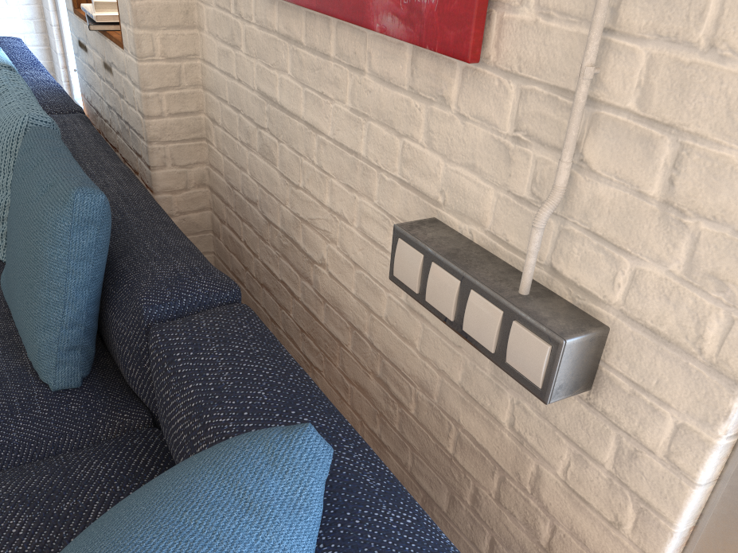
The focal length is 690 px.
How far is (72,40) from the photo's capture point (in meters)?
2.75

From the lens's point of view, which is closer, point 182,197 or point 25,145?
point 25,145

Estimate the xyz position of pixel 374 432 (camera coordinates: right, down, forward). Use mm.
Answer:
(13, 351, 1537)

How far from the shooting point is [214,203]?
2227 mm

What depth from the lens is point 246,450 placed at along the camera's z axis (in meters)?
0.85

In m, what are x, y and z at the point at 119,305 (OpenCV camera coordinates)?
(-0.51, 0.06, 1.41)

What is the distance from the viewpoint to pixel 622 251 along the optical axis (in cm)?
87

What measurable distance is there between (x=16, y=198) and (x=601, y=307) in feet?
4.06

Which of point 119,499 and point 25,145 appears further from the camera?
point 25,145

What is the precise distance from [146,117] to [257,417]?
4.28ft

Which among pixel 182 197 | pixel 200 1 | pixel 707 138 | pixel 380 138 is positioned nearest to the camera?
pixel 707 138

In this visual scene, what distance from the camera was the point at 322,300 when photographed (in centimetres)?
165

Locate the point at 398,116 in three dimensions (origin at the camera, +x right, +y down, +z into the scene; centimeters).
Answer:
(5, -27, 125)

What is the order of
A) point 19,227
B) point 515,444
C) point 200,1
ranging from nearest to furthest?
point 515,444, point 19,227, point 200,1

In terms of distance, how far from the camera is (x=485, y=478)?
119 cm

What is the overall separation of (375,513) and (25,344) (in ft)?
3.17

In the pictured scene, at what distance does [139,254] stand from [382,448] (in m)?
0.67

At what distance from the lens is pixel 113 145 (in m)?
2.52

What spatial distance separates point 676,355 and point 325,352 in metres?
1.00

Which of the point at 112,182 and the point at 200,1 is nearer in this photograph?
the point at 112,182

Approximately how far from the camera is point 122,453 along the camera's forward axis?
4.18 ft

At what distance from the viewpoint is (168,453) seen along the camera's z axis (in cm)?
131

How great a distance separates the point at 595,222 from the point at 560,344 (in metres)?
0.16
